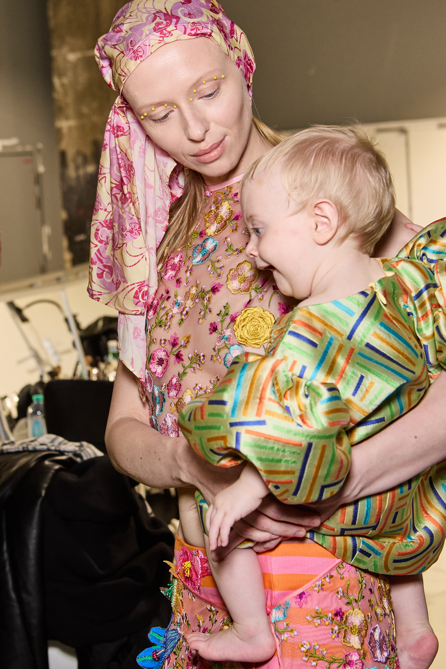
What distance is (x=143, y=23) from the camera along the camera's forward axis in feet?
3.67

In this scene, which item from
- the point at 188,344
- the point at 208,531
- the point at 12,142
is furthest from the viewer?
the point at 12,142

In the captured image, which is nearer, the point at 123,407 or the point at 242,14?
the point at 123,407

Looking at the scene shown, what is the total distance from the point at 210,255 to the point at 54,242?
13.3ft

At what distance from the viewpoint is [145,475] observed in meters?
1.13

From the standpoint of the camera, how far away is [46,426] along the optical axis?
3.12 m

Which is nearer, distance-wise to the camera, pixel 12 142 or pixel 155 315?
pixel 155 315

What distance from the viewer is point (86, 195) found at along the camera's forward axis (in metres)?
5.26

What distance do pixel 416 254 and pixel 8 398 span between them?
127 inches

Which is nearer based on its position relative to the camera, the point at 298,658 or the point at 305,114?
the point at 298,658

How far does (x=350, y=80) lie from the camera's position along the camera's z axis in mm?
4719

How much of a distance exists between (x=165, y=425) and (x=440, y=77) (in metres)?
4.26

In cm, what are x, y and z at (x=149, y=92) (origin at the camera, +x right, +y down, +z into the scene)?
(-13, -44, 110)

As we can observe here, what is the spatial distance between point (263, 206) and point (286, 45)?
430 centimetres

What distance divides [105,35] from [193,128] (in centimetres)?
30

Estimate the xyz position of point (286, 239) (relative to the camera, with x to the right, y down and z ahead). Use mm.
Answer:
(98, -148, 950)

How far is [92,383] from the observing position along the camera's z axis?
298 cm

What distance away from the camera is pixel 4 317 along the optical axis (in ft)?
12.9

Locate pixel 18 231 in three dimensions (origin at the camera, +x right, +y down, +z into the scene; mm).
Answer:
(-1514, -767, 4535)

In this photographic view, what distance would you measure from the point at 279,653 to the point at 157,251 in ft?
2.75

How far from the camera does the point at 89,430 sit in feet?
9.82

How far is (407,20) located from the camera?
4.28 meters

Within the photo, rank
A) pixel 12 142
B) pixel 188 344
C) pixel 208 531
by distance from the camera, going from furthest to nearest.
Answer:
1. pixel 12 142
2. pixel 188 344
3. pixel 208 531
